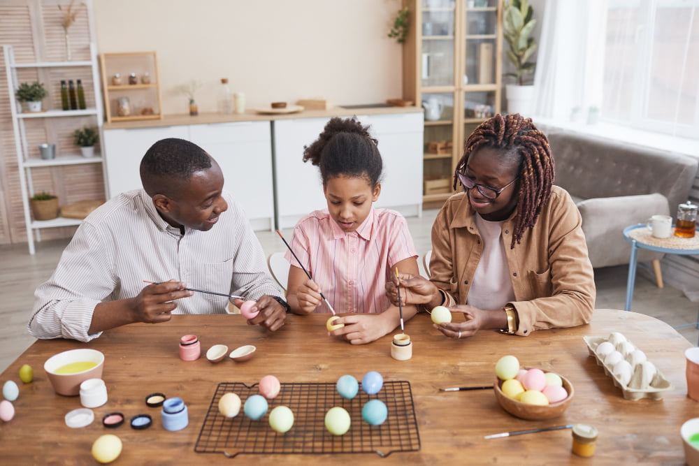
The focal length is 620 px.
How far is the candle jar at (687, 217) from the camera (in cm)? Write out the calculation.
Opposite edges: (687, 202), (684, 237)
Real span ≈ 18.6 cm
Apparent span = √((687 − 684)² + (237 − 202)²) = 35 px
Depth = focal length × real span / apparent span = 620 × 18.6 / 35 = 329.5 cm
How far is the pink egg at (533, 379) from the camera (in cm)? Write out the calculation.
Opposite edges: (522, 379), (546, 379)
Real span ≈ 5.0 cm
Apparent span = 546 − 522 = 24 px
Depth = focal length × real span / apparent span = 620 × 5.0 / 24 = 129.2 cm
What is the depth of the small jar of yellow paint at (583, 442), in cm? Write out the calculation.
Opposite edges: (585, 424), (585, 457)
Real span ≈ 6.2 cm
Apparent span = 457 − 424 = 33 px
Depth = focal length × real span / apparent span = 620 × 6.2 / 33 = 116.5 cm
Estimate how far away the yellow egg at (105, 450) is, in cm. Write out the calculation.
Opposite edges: (91, 448), (122, 448)
Real span ≈ 5.8 cm
Apparent span = 122 − 91 = 31 px
Depth = focal length × real span / apparent span = 620 × 5.8 / 31 = 116.0 cm
